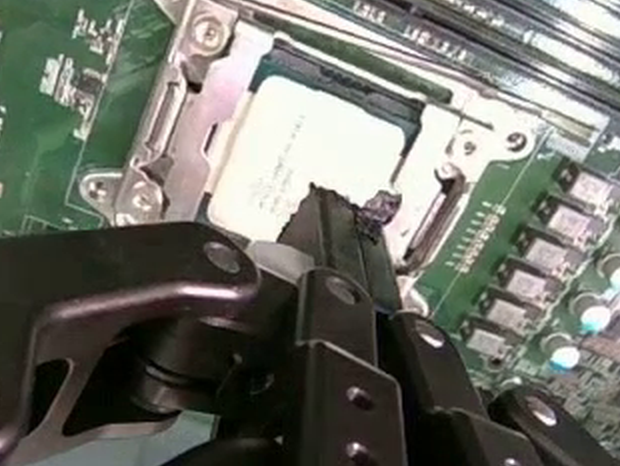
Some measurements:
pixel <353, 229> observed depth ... 148 mm.
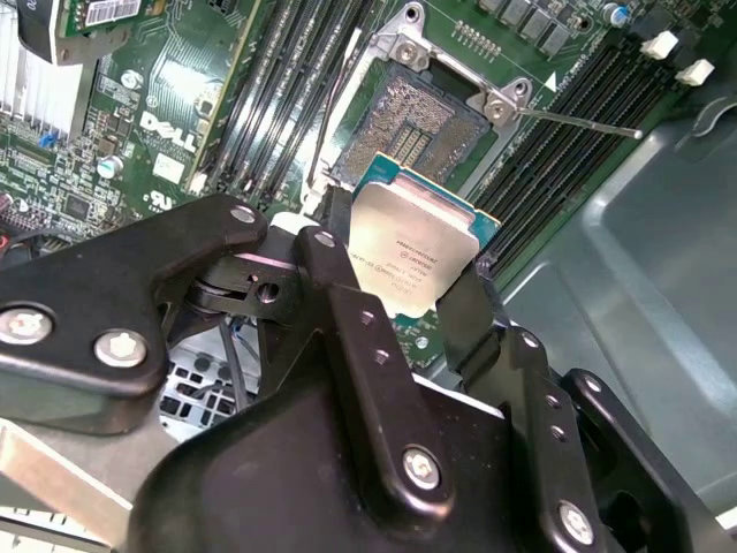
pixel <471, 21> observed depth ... 182 mm.
